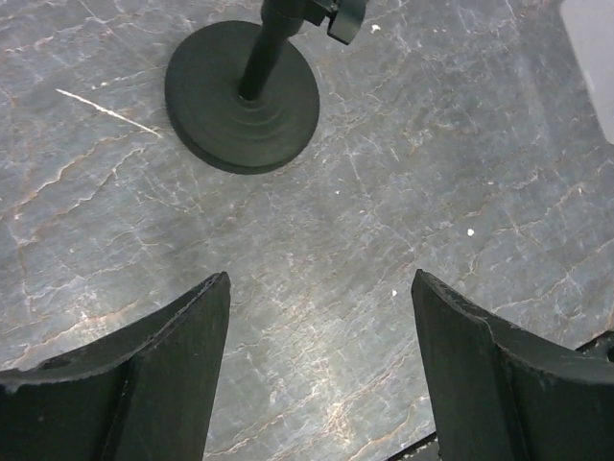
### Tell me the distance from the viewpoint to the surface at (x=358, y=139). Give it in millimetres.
346 mm

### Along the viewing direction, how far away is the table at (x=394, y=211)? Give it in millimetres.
351 mm

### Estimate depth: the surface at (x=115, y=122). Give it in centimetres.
28.8 cm

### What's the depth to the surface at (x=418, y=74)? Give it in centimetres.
37.3 cm

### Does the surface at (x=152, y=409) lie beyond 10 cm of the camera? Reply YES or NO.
NO

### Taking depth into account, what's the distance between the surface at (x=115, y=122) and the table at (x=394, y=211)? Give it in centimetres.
22.3 cm

